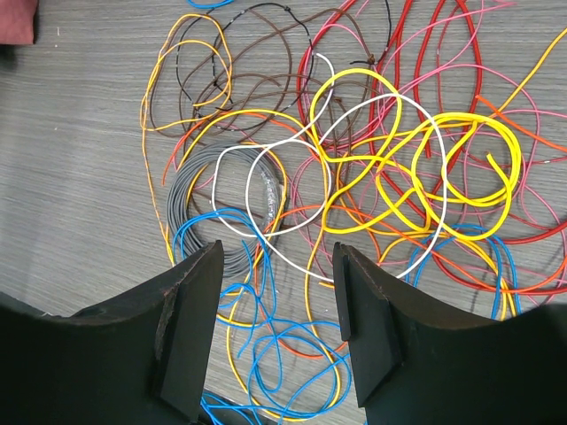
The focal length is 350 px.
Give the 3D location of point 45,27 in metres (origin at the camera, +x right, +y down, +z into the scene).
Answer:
(-0.295, -0.229, 0.424)

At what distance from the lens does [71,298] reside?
39.1 cm

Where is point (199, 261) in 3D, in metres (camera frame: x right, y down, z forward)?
(-0.029, 0.017, 0.118)

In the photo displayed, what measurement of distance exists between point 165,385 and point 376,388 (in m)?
0.05

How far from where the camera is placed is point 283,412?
0.27 meters

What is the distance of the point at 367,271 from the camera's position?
110 millimetres

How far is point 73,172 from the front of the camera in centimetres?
39.7

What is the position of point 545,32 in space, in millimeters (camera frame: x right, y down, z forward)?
(177, -122, 234)

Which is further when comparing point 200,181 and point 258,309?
point 200,181

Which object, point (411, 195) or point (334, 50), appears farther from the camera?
point (334, 50)

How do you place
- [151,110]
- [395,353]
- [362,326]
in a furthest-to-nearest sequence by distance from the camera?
1. [151,110]
2. [362,326]
3. [395,353]

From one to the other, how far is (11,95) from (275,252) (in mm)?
417

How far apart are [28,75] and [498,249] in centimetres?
54.6

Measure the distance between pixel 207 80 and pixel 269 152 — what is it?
0.10 metres

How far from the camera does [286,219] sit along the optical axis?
11.66 inches

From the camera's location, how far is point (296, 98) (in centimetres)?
28.9

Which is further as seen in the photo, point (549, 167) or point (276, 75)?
point (276, 75)

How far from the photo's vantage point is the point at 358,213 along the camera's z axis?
26.6 cm

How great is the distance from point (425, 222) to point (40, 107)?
45.9 centimetres

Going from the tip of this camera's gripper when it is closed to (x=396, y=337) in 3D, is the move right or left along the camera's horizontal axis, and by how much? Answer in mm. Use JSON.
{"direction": "right", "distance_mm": 27}

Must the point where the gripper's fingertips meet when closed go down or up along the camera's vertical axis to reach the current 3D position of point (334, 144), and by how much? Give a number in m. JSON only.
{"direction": "up", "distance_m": 0.071}

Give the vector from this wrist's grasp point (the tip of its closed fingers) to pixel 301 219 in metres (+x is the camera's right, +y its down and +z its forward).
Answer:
(0.017, -0.012, 0.142)

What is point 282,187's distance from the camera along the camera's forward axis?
29.6cm

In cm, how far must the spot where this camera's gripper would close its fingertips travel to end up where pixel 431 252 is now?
14.3

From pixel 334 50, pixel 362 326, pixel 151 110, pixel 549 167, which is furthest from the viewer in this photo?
pixel 151 110

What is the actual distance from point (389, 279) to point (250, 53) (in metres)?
0.28

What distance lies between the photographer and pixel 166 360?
0.08 m
